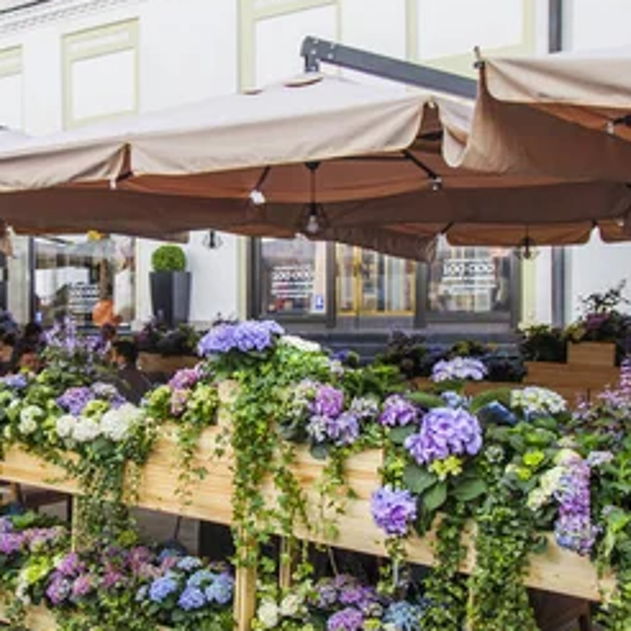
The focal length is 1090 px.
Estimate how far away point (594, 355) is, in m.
8.352
